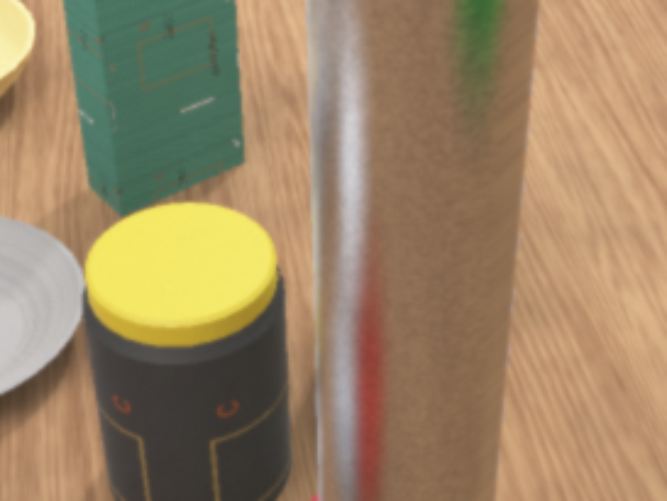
How far away does the point at [441, 499] sit from the point where this was shot? (Unit: cm) Answer: 37.1 centimetres
Find the real distance, not the image one, between the jar located at [189, 367] and the box located at [155, 59]. (Unit: cm) Answer: 26.9 centimetres
So is the jar located at [189, 367] further from the camera than 38 centimetres, would you say? Write 1 for yes and 0 for no. Answer: 1
What's the depth to the box located at [155, 59]? (Unit: cm) Answer: 81.9 centimetres
What's the depth to the point at [145, 35]? (Unit: cm) Answer: 80.5 centimetres
i need the depth for the point at [240, 292]
(Unit: cm) Answer: 60.8 centimetres
